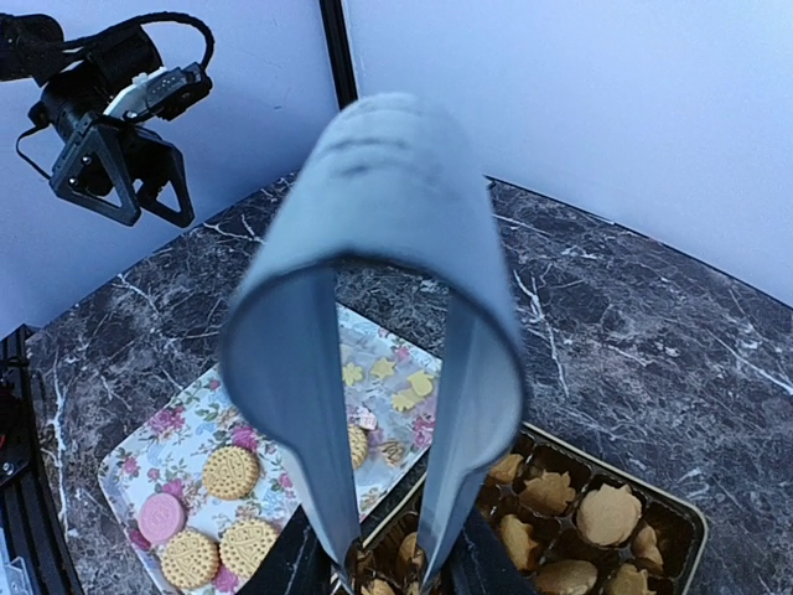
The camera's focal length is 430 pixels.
Would telling the robot to swing its gripper leftward in the camera frame send it toward it or away from it, with respect to the golden cookie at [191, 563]?
A) away from it
B) toward it
-> B)
If a marble started at the golden cookie and rolled straight toward the right edge of the photo, would it cross the photo's centre line?
A) yes
B) no
-> A)
